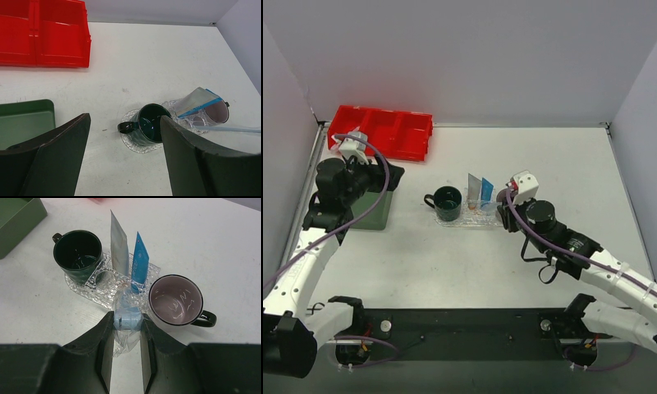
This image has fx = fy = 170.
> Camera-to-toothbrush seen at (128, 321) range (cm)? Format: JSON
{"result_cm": 13.4}
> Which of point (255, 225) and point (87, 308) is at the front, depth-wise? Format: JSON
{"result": "point (87, 308)"}
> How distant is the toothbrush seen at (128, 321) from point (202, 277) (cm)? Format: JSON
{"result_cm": 30.9}
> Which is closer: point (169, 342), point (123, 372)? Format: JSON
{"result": "point (169, 342)"}
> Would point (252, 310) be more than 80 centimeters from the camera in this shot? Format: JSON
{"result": false}
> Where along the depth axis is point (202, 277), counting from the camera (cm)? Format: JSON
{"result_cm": 38.4}
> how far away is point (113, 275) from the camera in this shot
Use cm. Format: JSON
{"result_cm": 29.9}
